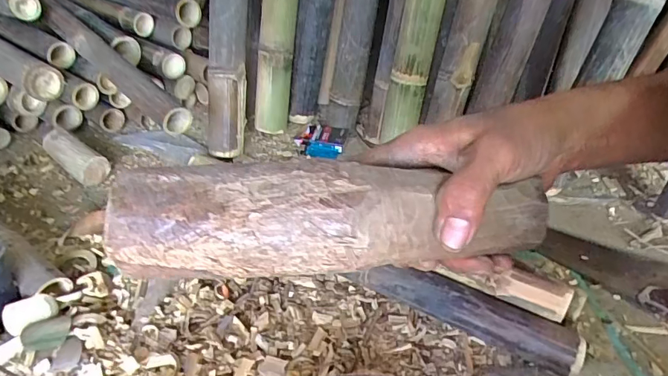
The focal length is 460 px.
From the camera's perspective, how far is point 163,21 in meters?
0.96

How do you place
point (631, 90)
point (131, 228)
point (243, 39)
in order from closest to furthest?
1. point (131, 228)
2. point (631, 90)
3. point (243, 39)

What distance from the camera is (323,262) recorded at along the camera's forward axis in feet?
0.84

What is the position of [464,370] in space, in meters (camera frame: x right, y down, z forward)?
(0.167, 0.233, 0.588)

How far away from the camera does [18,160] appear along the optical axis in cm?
88.9

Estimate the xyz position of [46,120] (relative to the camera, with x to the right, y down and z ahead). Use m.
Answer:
(-0.599, -0.140, 0.958)

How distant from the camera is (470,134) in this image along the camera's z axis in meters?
0.28

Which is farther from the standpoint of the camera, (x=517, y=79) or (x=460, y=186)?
(x=517, y=79)

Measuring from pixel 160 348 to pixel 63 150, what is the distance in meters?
0.45

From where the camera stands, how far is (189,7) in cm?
87.8

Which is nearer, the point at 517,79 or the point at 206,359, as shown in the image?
the point at 206,359

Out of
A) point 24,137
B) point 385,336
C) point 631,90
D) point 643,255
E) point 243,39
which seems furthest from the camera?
point 24,137

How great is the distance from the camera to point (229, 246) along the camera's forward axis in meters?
0.24

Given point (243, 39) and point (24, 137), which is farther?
point (24, 137)

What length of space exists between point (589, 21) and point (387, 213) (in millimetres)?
956

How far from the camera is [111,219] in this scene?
0.771ft

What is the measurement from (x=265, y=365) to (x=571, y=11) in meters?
0.85

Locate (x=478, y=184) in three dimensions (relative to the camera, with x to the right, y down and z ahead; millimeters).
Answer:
(78, -2, 248)

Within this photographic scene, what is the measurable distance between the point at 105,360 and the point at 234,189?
1.481ft

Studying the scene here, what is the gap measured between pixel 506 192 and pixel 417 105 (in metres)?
0.60

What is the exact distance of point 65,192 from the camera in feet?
2.71

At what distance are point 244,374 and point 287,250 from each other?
0.38 metres

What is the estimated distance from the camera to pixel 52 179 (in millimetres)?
849
